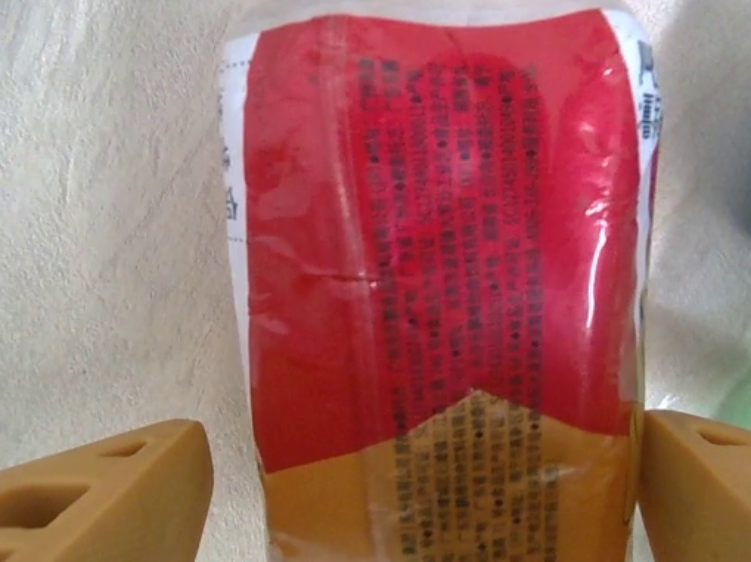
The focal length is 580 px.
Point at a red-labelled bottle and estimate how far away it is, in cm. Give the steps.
Location: (433, 248)
Edges: (232, 281), (645, 281)
Apparent size = 645 - 232 = 413 px
Physical size ~ 5.1 cm
Distance from the camera = focal length * physical size / apparent size = 580 * 5.1 / 413 = 7.2 cm
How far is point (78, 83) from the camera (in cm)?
10.7
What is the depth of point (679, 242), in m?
0.13
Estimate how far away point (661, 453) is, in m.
0.08
